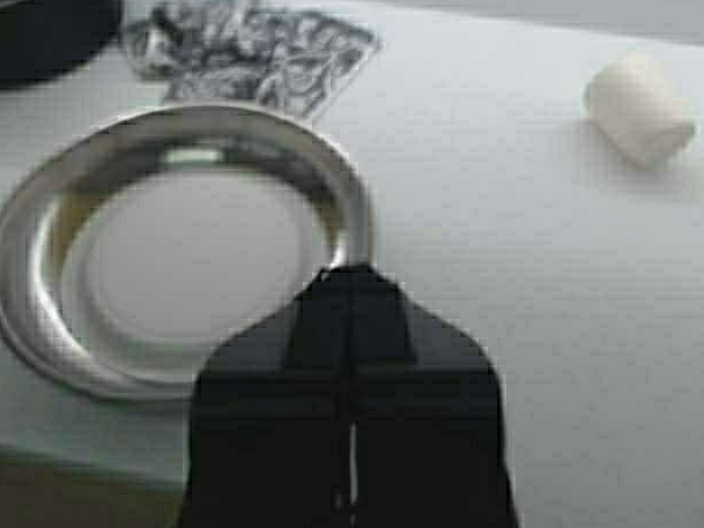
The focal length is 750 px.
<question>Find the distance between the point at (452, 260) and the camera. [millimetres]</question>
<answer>Close to 608 millimetres.</answer>
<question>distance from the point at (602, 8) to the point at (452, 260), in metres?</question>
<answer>Around 0.287 metres.</answer>
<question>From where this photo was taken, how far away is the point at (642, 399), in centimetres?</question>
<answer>53.9 centimetres or so.</answer>
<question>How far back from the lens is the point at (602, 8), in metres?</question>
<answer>Its depth is about 0.675 metres.</answer>
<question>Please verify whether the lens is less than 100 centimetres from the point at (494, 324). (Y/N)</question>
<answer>Y</answer>
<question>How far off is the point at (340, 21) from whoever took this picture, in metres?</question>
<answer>Its depth is about 0.761 metres.</answer>
